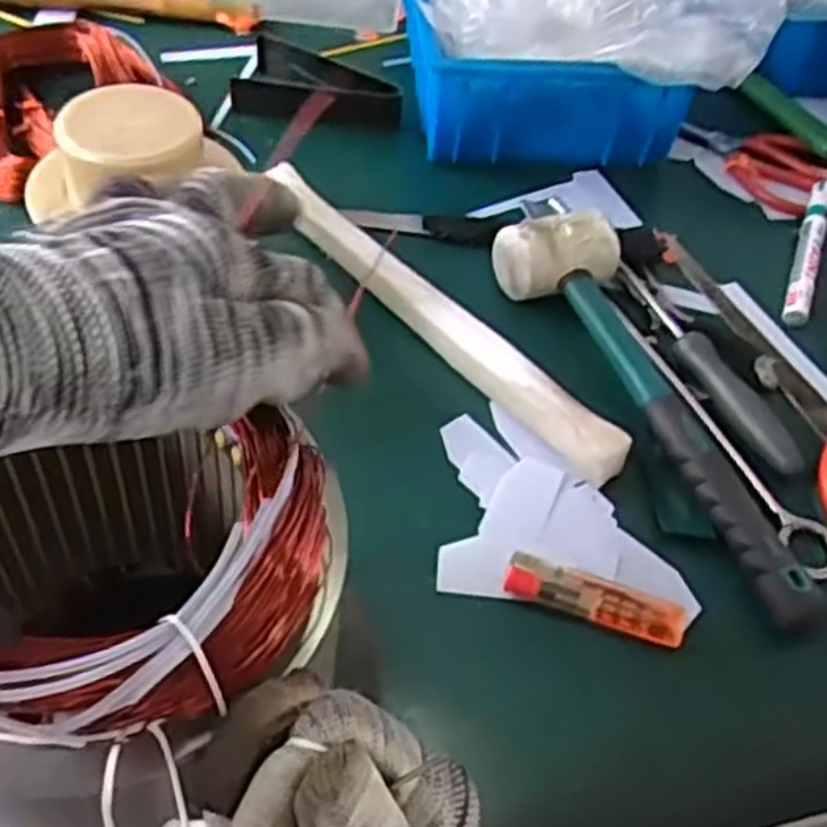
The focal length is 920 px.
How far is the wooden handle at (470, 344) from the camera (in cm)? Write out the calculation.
Endpoints: (266, 171), (627, 459)
Physical size: about 27.5 cm
Size in pixels = sqrt((627 - 266)^2 + (459 - 171)^2) = 462 px
Distance from the camera = focal length * physical size / size in pixels = 920 * 27.5 / 462 = 54.8 cm
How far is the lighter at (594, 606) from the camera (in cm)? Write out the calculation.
Endpoints: (505, 570), (685, 631)
Physical size: about 9.1 cm
Size in pixels = sqrt((685 - 505)^2 + (631 - 570)^2) = 190 px
Distance from the camera = focal length * physical size / size in pixels = 920 * 9.1 / 190 = 44.1 cm
